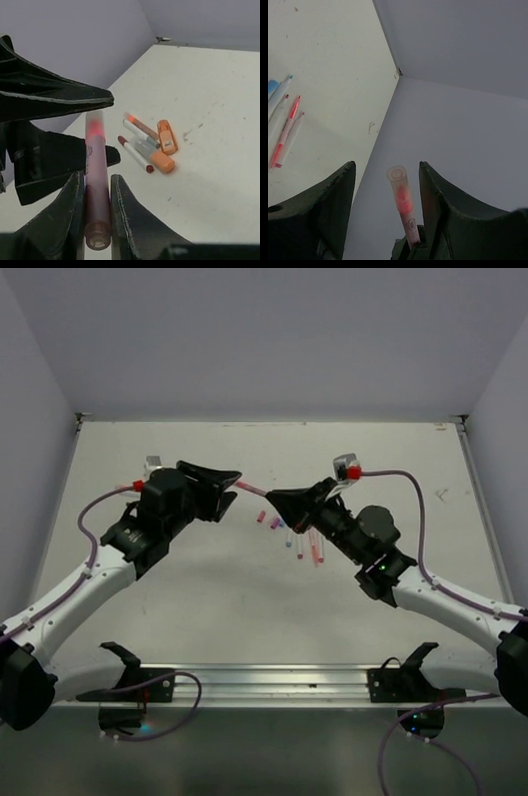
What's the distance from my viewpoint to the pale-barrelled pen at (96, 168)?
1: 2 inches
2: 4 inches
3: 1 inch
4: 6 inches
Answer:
4
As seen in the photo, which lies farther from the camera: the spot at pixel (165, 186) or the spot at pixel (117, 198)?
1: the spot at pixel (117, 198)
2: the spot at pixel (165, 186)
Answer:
2
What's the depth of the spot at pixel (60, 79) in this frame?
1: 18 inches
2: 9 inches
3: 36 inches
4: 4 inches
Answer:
2
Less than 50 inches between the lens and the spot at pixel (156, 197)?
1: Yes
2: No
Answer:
1
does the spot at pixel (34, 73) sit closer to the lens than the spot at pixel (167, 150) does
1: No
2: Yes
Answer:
2
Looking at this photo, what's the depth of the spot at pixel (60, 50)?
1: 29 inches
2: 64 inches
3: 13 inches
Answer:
1
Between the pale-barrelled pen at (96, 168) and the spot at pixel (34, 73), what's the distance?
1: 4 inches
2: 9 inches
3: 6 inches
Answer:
1
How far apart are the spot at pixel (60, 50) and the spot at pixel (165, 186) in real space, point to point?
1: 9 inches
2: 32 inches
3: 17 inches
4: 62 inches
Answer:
3
